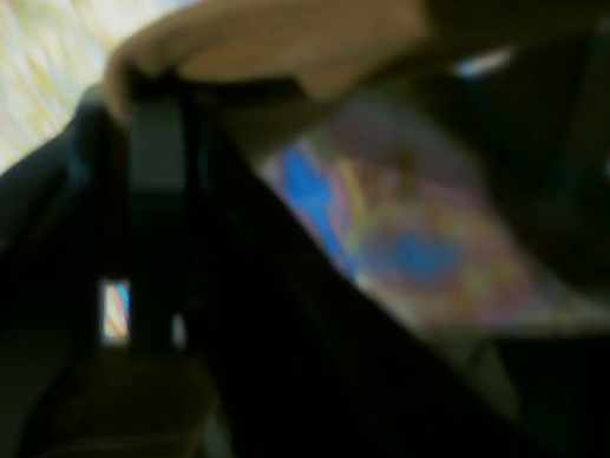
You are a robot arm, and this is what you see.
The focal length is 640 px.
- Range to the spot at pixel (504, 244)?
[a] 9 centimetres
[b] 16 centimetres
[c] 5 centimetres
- b
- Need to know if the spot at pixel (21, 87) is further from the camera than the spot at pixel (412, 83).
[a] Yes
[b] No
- a
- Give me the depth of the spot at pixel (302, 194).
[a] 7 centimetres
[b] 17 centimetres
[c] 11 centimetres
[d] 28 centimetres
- b
